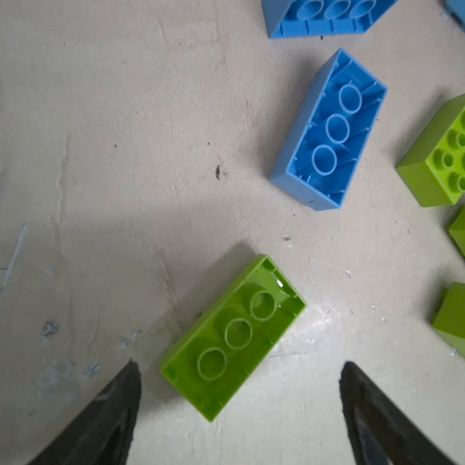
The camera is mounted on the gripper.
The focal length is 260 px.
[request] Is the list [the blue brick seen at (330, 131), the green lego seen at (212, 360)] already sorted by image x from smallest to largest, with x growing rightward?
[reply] no
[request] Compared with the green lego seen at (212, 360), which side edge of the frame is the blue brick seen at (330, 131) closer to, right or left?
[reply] right
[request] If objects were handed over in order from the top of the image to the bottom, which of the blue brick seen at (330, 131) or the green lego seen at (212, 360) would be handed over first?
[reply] the blue brick
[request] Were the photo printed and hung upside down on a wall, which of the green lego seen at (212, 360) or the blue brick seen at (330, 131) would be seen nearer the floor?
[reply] the blue brick
